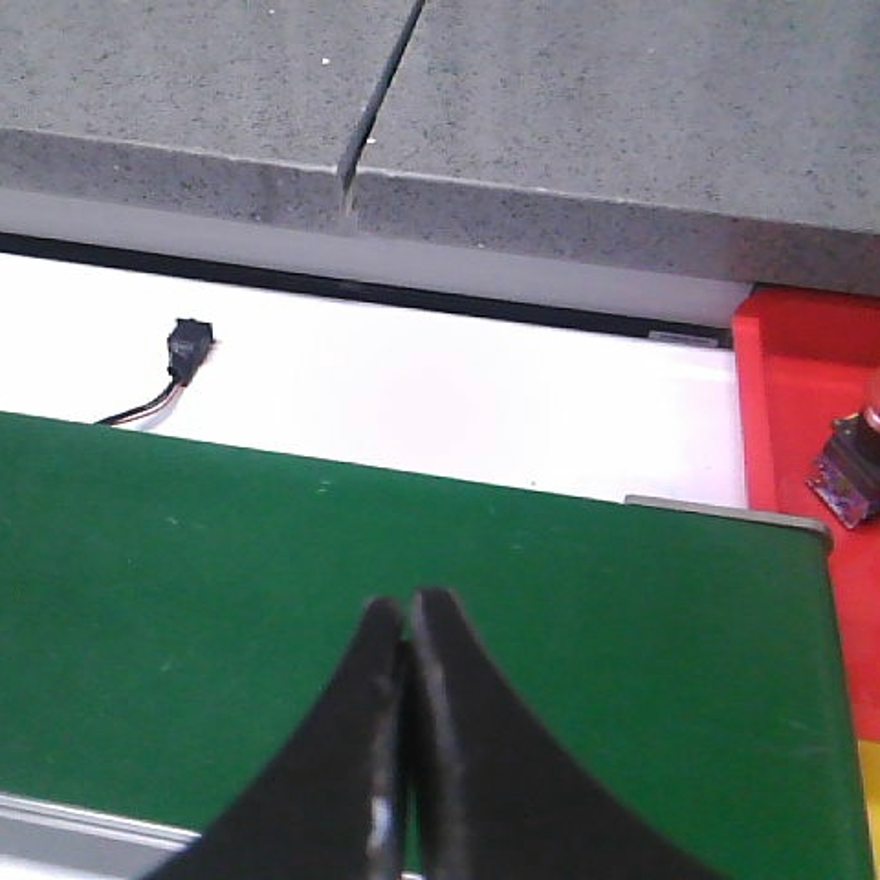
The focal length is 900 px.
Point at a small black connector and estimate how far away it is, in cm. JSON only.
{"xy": [189, 343], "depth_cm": 49.4}
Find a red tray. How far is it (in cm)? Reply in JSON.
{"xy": [807, 343], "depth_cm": 49.4}
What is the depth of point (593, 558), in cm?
33.7
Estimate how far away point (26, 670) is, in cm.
30.6
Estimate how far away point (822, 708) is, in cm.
30.1
